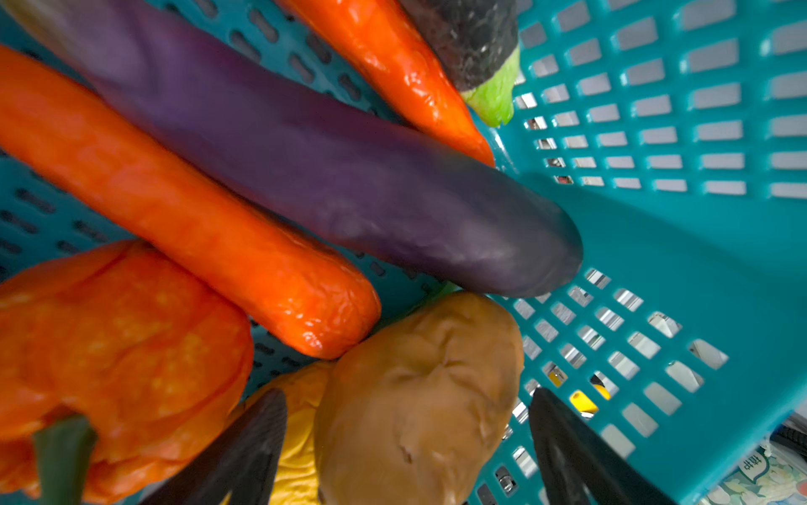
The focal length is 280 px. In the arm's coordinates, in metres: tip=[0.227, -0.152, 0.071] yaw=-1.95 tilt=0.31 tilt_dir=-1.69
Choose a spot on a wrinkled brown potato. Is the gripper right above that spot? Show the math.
Wrinkled brown potato: at (419, 407)
Where the gripper would land: (404, 405)
Gap right in the image ≈ -0.001 m
Gap up in the image ≈ 0.016 m
Image right, in the arm's axes = (cos(yaw), sin(yaw)) = (cos(-1.95), sin(-1.95)) = (-0.370, -0.929)
Image up, in the arm's axes = (-sin(yaw), cos(yaw)) = (0.929, -0.370)
Move = gap right · image right + gap up · image up = -0.001 · (-0.370, -0.929) + 0.016 · (0.929, -0.370) = (0.015, -0.005) m
New position = tip + move = (0.227, -0.152) + (0.015, -0.005) = (0.242, -0.157) m
Distance to move = √(0.015² + (-0.005)²) = 0.016 m
Lined up (within 0.02 m)? 0.016 < 0.02, so yes
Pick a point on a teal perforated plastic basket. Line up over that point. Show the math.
Teal perforated plastic basket: at (655, 227)
Where the gripper would land: (404, 405)
Gap right in the image ≈ 0.109 m
Gap up in the image ≈ 0.045 m
Image right, in the arm's axes = (cos(yaw), sin(yaw)) = (cos(-1.95), sin(-1.95)) = (-0.370, -0.929)
Image up, in the arm's axes = (-sin(yaw), cos(yaw)) = (0.929, -0.370)
Move = gap right · image right + gap up · image up = 0.109 · (-0.370, -0.929) + 0.045 · (0.929, -0.370) = (0.001, -0.118) m
New position = tip + move = (0.227, -0.152) + (0.001, -0.118) = (0.228, -0.270) m
Distance to move = √(0.001² + (-0.118)²) = 0.118 m
Lined up to begin with (within 0.02 m)? 0.118 ≥ 0.02, so no
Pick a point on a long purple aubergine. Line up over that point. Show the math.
Long purple aubergine: at (327, 174)
Where the gripper would land: (404, 405)
Gap right in the image ≈ -0.017 m
Gap up in the image ≈ 0.070 m
Image right, in the arm's axes = (cos(yaw), sin(yaw)) = (cos(-1.95), sin(-1.95)) = (-0.370, -0.929)
Image up, in the arm's axes = (-sin(yaw), cos(yaw)) = (0.929, -0.370)
Move = gap right · image right + gap up · image up = -0.017 · (-0.370, -0.929) + 0.070 · (0.929, -0.370) = (0.071, -0.010) m
New position = tip + move = (0.227, -0.152) + (0.071, -0.010) = (0.298, -0.162) m
Distance to move = √(0.071² + (-0.010)²) = 0.072 m
Lined up to begin with (within 0.02 m)? 0.072 ≥ 0.02, so no
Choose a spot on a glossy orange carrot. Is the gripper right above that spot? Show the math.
Glossy orange carrot: at (174, 209)
Where the gripper would land: (404, 405)
Gap right in the image ≈ -0.059 m
Gap up in the image ≈ 0.061 m
Image right, in the arm's axes = (cos(yaw), sin(yaw)) = (cos(-1.95), sin(-1.95)) = (-0.370, -0.929)
Image up, in the arm's axes = (-sin(yaw), cos(yaw)) = (0.929, -0.370)
Move = gap right · image right + gap up · image up = -0.059 · (-0.370, -0.929) + 0.061 · (0.929, -0.370) = (0.078, 0.032) m
New position = tip + move = (0.227, -0.152) + (0.078, 0.032) = (0.305, -0.120) m
Distance to move = √(0.078² + 0.032²) = 0.084 m
Lined up (within 0.02 m)? 0.084 ≥ 0.02, so no
